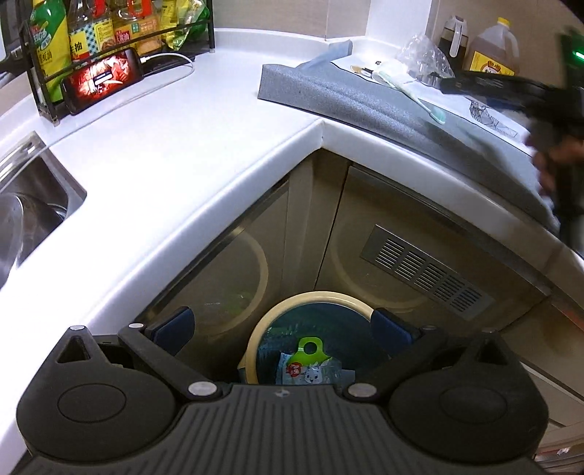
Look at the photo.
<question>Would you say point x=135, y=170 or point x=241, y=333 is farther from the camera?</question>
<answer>Of point x=135, y=170 and point x=241, y=333, the one sitting further away is point x=241, y=333.</answer>
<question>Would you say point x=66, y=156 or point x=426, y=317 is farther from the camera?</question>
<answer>Of point x=66, y=156 and point x=426, y=317, the one sitting further away is point x=426, y=317.</answer>
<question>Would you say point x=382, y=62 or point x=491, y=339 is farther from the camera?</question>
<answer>Of point x=382, y=62 and point x=491, y=339, the one sitting further away is point x=382, y=62.</answer>
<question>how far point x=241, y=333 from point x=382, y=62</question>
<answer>A string stretched from point x=241, y=333 to point x=382, y=62 would measure 0.635 metres.</answer>
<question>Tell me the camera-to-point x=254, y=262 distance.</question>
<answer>From where the picture was taken, point x=254, y=262 is about 0.350 metres away.</answer>
